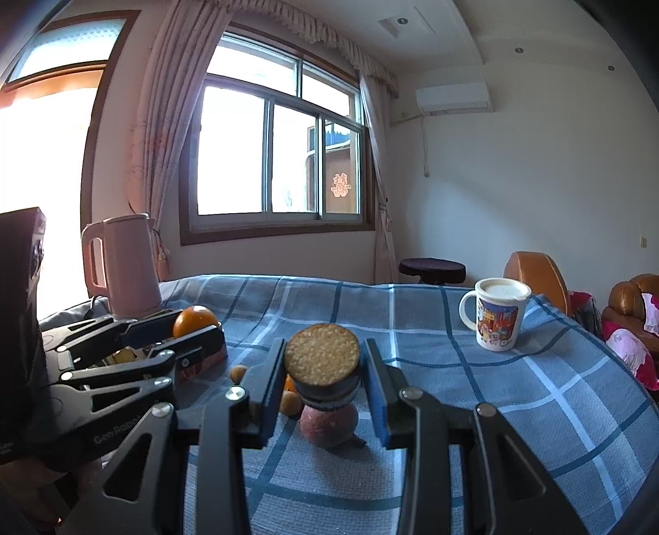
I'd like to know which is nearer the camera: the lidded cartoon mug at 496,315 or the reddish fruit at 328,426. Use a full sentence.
When the lidded cartoon mug at 496,315 and the reddish fruit at 328,426 are compared by distance to the camera, the closer is the reddish fruit.
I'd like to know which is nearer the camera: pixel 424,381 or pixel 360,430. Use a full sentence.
When pixel 424,381 and pixel 360,430 are compared by distance to the camera, the closer is pixel 360,430.
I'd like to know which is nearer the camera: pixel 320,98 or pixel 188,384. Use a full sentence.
When pixel 320,98 and pixel 188,384 are compared by distance to the camera, the closer is pixel 188,384.
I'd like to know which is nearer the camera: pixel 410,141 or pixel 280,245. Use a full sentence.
When pixel 410,141 and pixel 280,245 are compared by distance to the camera, the closer is pixel 280,245.
